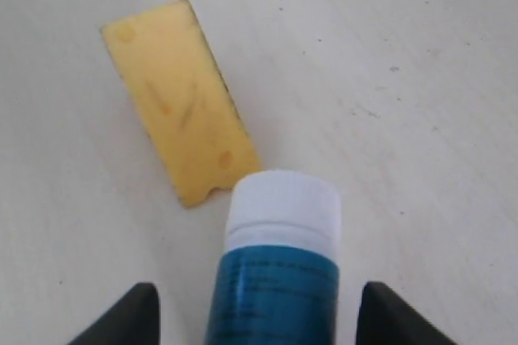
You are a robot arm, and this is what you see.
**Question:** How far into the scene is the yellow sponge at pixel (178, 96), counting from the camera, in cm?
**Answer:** It's about 17.0 cm away.

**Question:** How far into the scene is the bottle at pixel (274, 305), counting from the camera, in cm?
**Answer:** It's about 10.9 cm away.

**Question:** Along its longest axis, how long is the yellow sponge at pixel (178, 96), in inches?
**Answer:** Best guess, 2.8 in.

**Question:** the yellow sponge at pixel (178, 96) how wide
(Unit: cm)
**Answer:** Looks like 3.3 cm.

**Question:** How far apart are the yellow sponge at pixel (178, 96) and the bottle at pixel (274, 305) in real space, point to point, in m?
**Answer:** approx 0.093 m

